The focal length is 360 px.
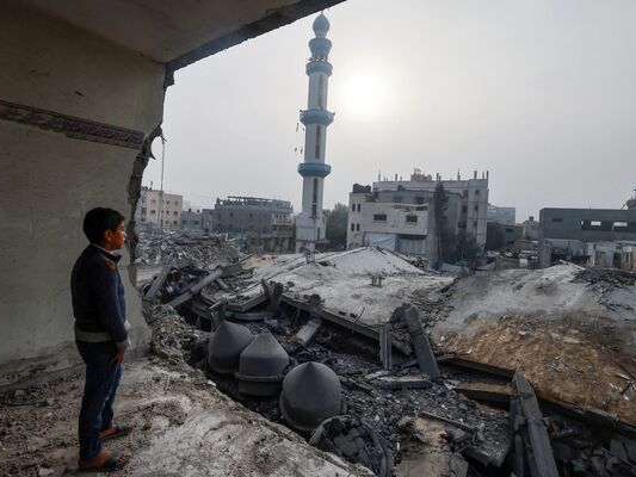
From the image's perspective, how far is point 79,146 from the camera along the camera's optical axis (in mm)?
3252

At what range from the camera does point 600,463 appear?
5140 millimetres

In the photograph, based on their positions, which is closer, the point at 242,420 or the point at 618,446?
the point at 242,420

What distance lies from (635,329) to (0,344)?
9779mm

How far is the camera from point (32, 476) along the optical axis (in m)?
2.07

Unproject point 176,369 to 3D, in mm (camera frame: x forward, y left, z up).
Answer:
(3656, 1412, -1306)

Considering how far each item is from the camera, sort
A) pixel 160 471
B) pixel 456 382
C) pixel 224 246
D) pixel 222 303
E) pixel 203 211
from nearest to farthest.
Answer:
1. pixel 160 471
2. pixel 456 382
3. pixel 222 303
4. pixel 224 246
5. pixel 203 211

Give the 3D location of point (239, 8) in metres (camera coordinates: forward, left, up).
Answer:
(2.63, 0.57, 1.66)

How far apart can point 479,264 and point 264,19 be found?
34759mm

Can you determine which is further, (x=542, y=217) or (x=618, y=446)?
(x=542, y=217)

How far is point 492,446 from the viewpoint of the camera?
516 centimetres

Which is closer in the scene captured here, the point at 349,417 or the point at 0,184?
the point at 0,184

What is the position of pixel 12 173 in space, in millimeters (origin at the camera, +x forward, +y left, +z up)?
(2893, 2373, 505)

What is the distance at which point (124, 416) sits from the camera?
2.68 meters

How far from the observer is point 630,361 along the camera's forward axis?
6.28 m

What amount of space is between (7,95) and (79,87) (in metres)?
0.52

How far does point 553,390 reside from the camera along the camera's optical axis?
231 inches

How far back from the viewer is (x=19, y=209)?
116 inches

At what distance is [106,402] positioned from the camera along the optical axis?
2411 millimetres

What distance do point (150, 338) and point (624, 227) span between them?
138 ft

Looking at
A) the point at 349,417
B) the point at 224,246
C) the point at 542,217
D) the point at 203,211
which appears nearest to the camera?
the point at 349,417

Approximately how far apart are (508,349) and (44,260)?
299 inches

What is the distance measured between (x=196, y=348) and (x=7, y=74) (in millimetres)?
5344
